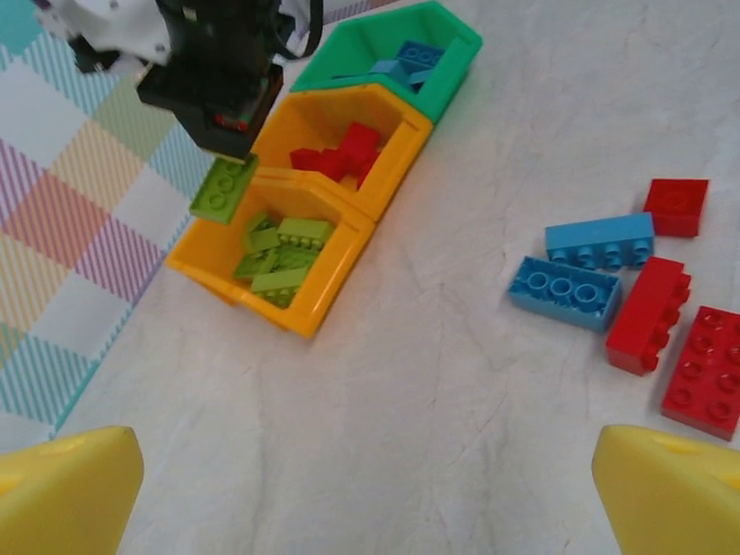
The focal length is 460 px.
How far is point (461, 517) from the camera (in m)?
0.275
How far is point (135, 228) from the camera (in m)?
0.628
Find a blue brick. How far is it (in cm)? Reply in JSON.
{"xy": [579, 297], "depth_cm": 29.3}
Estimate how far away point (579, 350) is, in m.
0.291
